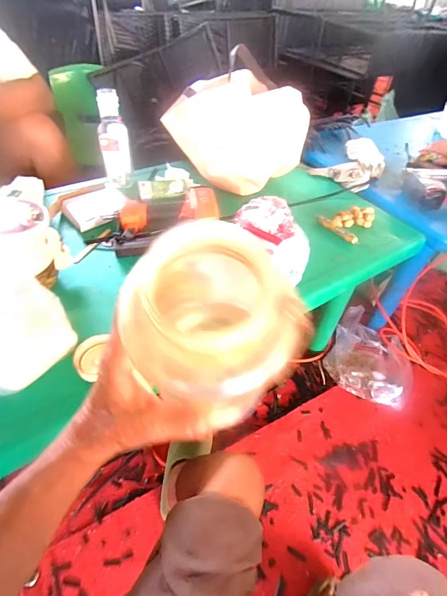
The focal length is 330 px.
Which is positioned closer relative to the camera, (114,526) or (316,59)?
(114,526)

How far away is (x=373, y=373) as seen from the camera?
3.209 feet

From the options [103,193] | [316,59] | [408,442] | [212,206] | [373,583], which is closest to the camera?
[373,583]

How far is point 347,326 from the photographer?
1085 millimetres

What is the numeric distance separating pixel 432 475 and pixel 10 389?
997 millimetres

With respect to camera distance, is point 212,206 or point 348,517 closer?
point 212,206

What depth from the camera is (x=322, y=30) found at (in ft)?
6.064

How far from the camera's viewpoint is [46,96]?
1.063m

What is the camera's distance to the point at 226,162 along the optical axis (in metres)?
0.773

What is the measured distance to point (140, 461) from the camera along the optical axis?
0.838m

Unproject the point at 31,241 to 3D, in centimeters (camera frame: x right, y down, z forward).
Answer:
(-28.4, -8.4, 48.0)

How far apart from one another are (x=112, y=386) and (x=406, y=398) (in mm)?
1035

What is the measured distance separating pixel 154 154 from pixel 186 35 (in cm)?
57.4

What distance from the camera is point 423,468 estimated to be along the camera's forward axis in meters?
0.870

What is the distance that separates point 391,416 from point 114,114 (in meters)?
1.076

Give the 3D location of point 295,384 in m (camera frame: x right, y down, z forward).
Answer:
(0.221, 0.265, 1.004)

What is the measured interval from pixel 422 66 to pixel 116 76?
1.642 meters

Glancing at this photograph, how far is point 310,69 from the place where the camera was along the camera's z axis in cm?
215.4

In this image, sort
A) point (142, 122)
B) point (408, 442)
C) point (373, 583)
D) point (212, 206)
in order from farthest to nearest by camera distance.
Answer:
point (142, 122) → point (408, 442) → point (212, 206) → point (373, 583)

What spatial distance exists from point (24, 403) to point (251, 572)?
1.178ft

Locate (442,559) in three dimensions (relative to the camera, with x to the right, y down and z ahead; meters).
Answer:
(0.496, 0.594, 0.739)

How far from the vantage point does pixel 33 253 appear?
1.592 feet

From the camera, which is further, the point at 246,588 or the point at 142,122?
the point at 142,122
